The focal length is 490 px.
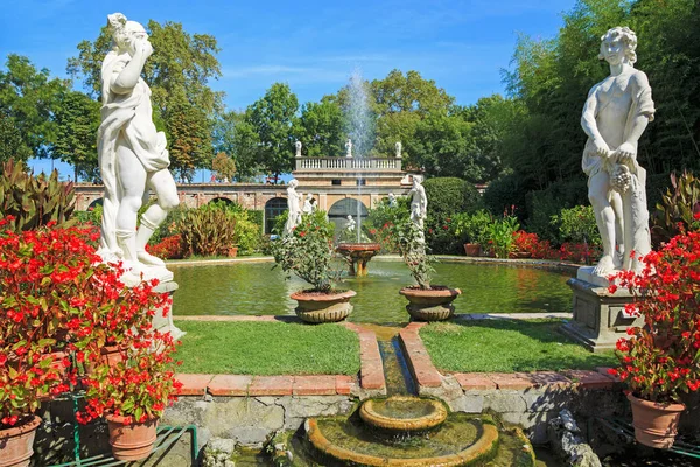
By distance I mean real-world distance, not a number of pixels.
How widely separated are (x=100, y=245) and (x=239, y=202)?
25752 millimetres

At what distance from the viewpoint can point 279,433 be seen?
3.38 m

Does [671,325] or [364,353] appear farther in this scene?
[364,353]

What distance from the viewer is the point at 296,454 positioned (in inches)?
121

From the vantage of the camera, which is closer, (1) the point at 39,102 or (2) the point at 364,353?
(2) the point at 364,353

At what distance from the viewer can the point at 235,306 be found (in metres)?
7.39

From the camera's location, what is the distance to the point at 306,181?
2844cm

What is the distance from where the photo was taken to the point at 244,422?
3430 millimetres

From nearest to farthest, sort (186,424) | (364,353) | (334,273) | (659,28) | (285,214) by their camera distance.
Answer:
(186,424)
(364,353)
(334,273)
(659,28)
(285,214)

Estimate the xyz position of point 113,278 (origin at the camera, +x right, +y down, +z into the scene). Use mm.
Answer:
(-1552, 295, 3203)

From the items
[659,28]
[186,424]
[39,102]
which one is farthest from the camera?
[39,102]

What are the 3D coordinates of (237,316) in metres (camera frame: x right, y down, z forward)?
(-1.36, 1.01, 5.89)

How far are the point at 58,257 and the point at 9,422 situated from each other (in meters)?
0.98

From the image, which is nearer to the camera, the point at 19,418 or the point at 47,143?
the point at 19,418

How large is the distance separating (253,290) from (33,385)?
6.26 metres

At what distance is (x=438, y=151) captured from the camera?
33406mm

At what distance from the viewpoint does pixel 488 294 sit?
8.44 metres

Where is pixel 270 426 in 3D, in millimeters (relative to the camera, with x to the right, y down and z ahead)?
(-562, 1358, 3430)

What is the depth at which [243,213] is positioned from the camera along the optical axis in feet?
63.1

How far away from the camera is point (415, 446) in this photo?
9.55ft

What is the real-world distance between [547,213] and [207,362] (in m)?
14.1

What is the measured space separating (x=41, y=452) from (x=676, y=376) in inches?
159

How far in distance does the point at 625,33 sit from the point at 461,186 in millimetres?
14471
